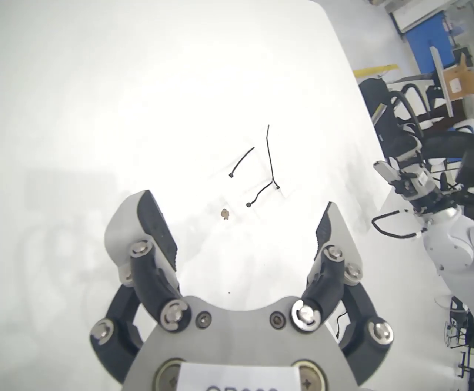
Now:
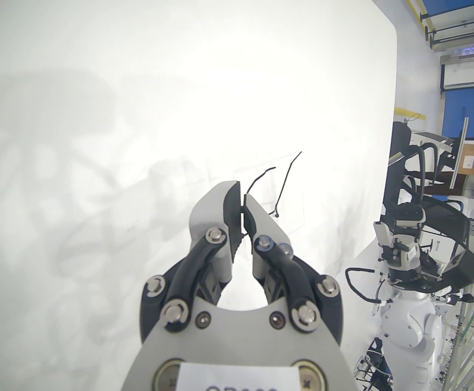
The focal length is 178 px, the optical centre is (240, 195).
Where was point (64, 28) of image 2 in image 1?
[78, 102]
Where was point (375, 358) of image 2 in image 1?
[460, 318]
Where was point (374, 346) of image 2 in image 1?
[454, 307]
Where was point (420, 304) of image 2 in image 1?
[455, 221]
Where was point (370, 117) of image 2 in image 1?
[330, 82]
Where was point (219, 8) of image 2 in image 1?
[172, 53]
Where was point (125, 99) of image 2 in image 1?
[132, 135]
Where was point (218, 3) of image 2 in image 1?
[170, 50]
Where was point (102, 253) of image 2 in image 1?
hidden
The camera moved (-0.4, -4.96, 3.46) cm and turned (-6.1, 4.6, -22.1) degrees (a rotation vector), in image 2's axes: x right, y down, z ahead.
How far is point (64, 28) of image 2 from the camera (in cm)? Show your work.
In image 1: (78, 102)
Lens distortion: too large to triangulate
Depth ≈ 9.9 cm
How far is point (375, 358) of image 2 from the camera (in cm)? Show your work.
In image 1: (460, 318)
Lens distortion: too large to triangulate
Depth ≈ 392.9 cm
